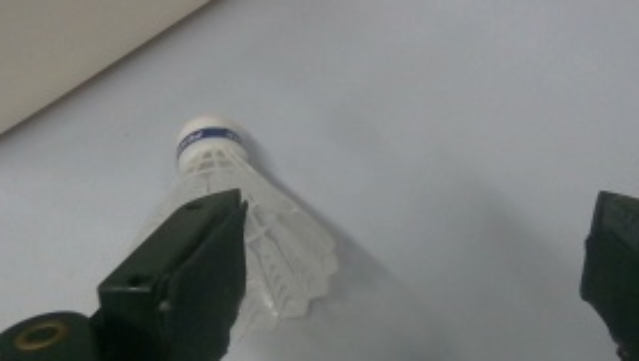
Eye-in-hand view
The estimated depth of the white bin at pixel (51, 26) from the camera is 19.8 cm.
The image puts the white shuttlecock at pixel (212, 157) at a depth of 18.1 cm.
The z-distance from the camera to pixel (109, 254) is 19.5 cm.
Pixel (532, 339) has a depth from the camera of 16.6 cm.
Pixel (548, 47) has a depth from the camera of 22.9 cm.
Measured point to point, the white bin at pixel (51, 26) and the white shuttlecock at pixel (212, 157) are 8.2 cm apart.
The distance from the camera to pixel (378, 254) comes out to 18.6 cm.
